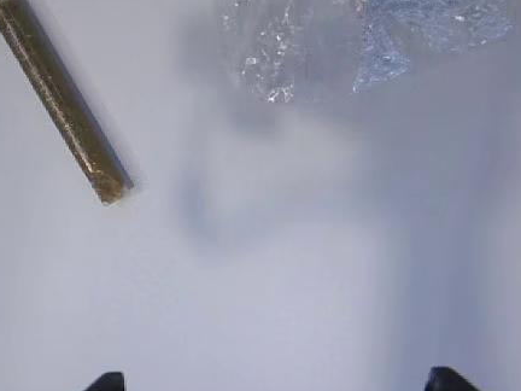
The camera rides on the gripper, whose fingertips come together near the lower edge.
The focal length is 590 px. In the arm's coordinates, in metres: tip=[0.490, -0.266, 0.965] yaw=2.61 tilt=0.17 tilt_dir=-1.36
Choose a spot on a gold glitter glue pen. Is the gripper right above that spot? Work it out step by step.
Gold glitter glue pen: at (42, 68)
Where the gripper would land: (305, 210)
Offset right in the image ≈ -0.120 m
Offset up in the image ≈ 0.064 m
Image right, in the arm's axes = (cos(yaw), sin(yaw)) = (cos(2.61), sin(2.61)) = (-0.862, 0.507)
Image up, in the arm's axes = (-sin(yaw), cos(yaw)) = (-0.507, -0.862)
Move = offset right × image right + offset up × image up = -0.120 × (-0.862, 0.507) + 0.064 × (-0.507, -0.862) = (0.071, -0.116) m
Target = tip + move = (0.490, -0.266) + (0.071, -0.116) = (0.561, -0.382) m
Length of the move = √(0.071² + (-0.116)²) = 0.136 m
Lined up (within 0.02 m)? 0.136 ≥ 0.02, so no
